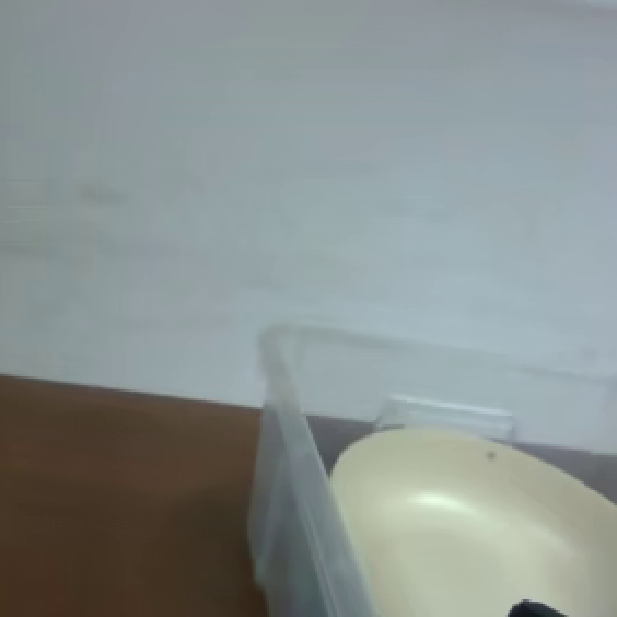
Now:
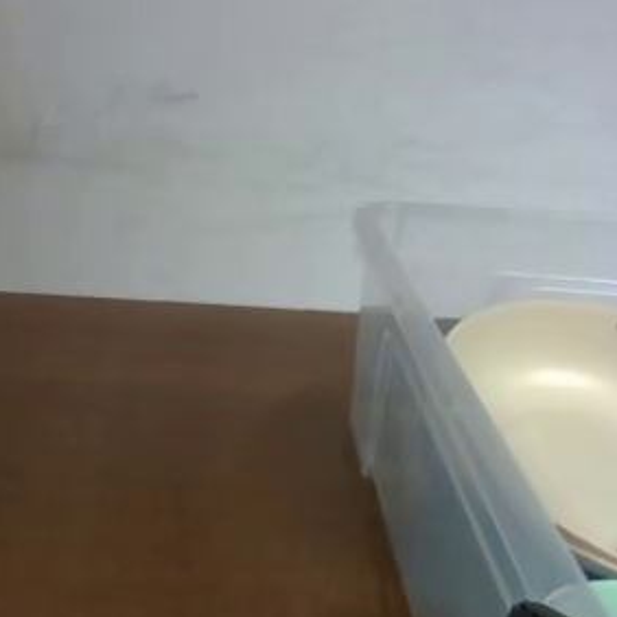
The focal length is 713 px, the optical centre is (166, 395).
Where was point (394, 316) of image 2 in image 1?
[288, 449]
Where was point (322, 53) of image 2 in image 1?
[240, 173]
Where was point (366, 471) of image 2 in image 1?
[258, 580]
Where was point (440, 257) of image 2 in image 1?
[336, 379]
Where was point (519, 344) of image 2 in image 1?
[401, 468]
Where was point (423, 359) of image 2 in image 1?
[309, 503]
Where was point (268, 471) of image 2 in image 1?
[164, 575]
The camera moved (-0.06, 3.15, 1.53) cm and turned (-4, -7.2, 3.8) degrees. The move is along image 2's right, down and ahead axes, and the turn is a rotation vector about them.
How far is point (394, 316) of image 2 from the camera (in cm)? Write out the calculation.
In image 1: (288, 449)
Lens distortion: small
Corrected for the turn = (288, 449) rotated by (4, 7.2, -3.8) degrees = (384, 389)
Disparity in y = 389 - 316 = 73 px
Pixels from centre = 389 - 395 = -6 px
Depth = (focal length · move down - pixels from centre · move ahead) / disparity = (713 · 3.15 - (-6) · 1.53) / 73 = (2245.95 - (-9.18)) / 73 = 2255.13 / 73 = 30.9 cm
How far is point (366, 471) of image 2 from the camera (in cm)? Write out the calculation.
In image 1: (258, 580)
Lens distortion: small
Corrected for the turn = (258, 580) rotated by (4, 7.2, -3.8) degrees = (360, 522)
Disparity in y = 522 - 471 = 51 px
Pixels from centre = 522 - 395 = 127 px
Depth = (focal length · move down - pixels from centre · move ahead) / disparity = (713 · 3.15 - 127 · 1.53) / 51 = (2245.95 - 194.31) / 51 = 2051.64 / 51 = 40.2 cm
